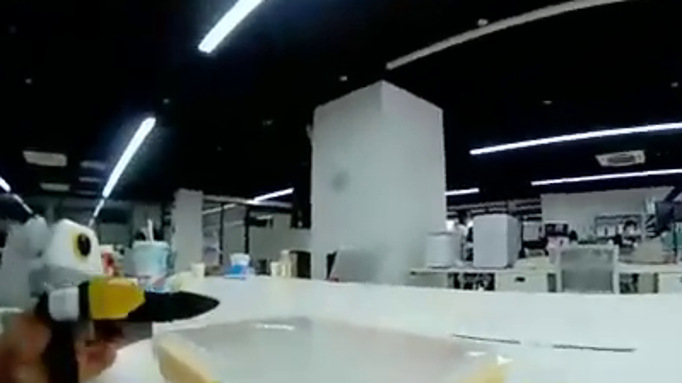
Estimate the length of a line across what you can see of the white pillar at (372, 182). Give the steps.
True size ~ 142.9 cm
Opposite edges: (311, 182), (443, 182)
Size in the image = 443 - 311 = 132 px
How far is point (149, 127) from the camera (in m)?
4.105
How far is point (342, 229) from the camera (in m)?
3.563
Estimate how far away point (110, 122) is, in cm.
388.0
